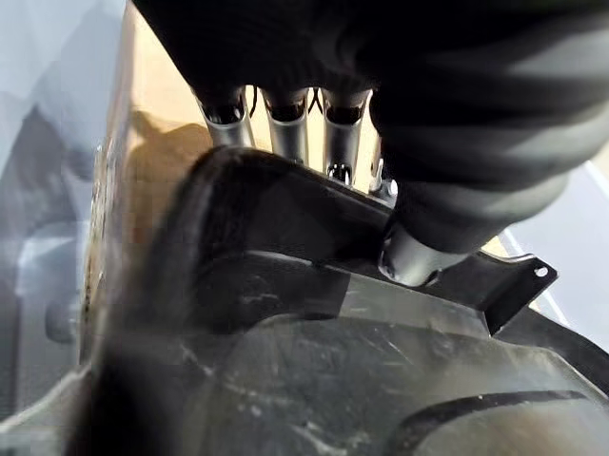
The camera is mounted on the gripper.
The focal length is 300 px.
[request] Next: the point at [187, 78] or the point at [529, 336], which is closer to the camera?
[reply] point at [187, 78]
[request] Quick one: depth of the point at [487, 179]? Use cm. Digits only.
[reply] 5.5
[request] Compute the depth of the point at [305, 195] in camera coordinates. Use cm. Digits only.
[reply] 11.5
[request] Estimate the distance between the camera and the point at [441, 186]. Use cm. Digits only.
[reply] 6.2
